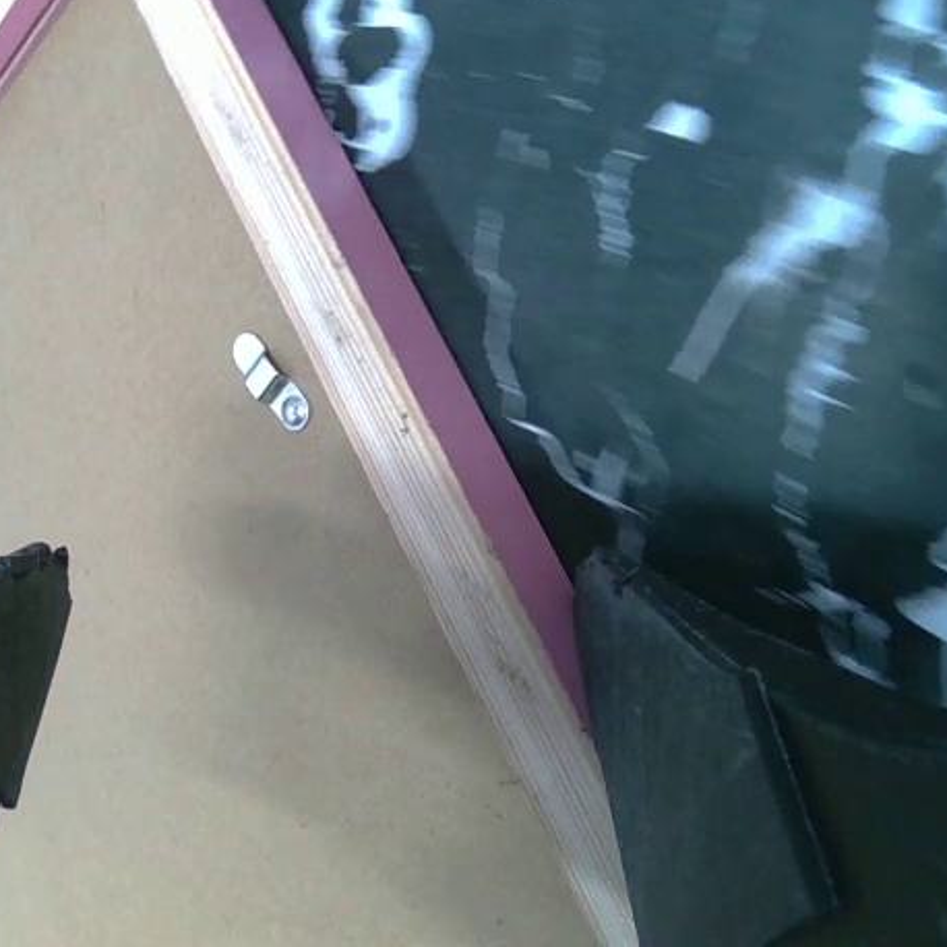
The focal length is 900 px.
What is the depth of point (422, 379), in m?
0.15
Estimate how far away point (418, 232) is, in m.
0.17
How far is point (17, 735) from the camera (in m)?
0.13
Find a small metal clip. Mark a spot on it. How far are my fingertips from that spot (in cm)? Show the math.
Where the fingertips would meet: pixel (311, 566), depth: about 14.9 cm
Small metal clip: pixel (269, 383), depth: about 17.9 cm
Forward = object depth - fingertip depth = 17.9 - 14.9 = 3.0 cm
Right of the fingertips: about -1.0 cm
Down from the fingertips: about -3.3 cm
Distance = sqrt(forward^2 + right^2 + down^2) = sqrt(3.0^2 + (-1.0)^2 + (-3.3)^2) = 4.6 cm
